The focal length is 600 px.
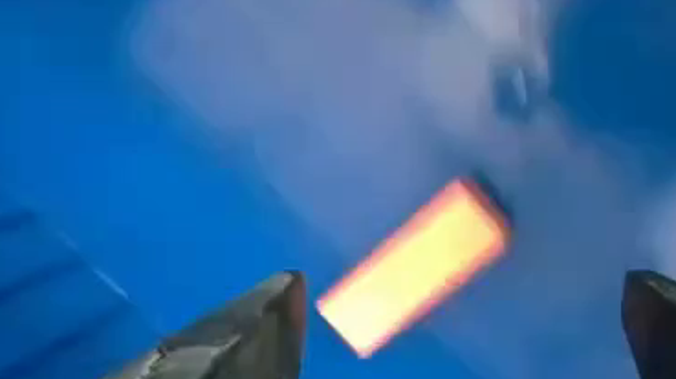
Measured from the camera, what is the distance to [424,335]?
0.23m

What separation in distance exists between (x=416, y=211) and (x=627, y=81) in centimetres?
8.5

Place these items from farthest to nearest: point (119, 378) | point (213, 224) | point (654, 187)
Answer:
point (213, 224) → point (654, 187) → point (119, 378)

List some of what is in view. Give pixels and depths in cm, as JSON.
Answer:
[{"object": "pink block", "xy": [414, 264], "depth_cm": 19.3}]

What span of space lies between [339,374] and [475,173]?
0.341 feet

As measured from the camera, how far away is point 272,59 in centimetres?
23.0

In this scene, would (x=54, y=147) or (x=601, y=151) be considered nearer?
(x=601, y=151)

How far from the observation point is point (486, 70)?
0.20 metres

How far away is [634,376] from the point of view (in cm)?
19.8

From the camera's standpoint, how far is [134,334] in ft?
0.91

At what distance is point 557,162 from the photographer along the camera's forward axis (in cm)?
19.4

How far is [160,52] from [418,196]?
0.394ft

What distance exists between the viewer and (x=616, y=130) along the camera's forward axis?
0.603 feet

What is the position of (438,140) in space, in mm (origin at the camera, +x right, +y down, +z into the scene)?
(36, -18, 210)

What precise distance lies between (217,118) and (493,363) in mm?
144

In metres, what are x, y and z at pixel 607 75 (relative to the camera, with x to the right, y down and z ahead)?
(0.086, -0.037, 0.182)

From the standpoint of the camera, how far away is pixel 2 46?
279 mm
